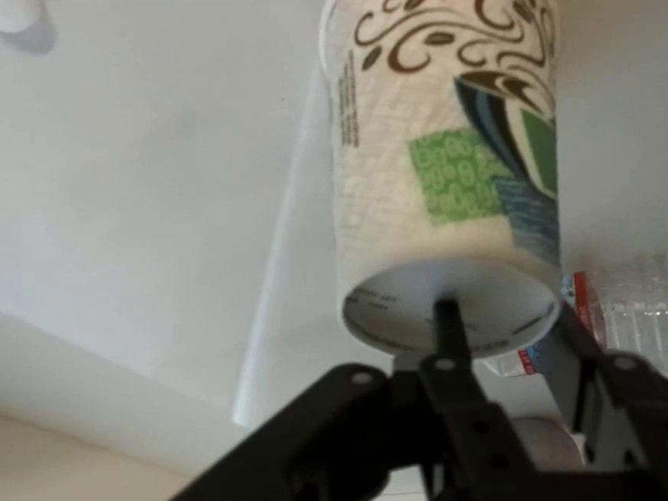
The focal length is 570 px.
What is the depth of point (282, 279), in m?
0.359
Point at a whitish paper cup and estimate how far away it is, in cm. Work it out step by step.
Pixel: (439, 66)
Edge pixels: (334, 179), (557, 176)
Apparent size = √((557 − 334)² + (179 − 176)²) = 223 px
Actual size ≈ 6.0 cm
Distance = focal length × actual size / apparent size = 570 × 6.0 / 223 = 15.3 cm
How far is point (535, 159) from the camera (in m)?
0.147
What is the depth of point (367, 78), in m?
0.155
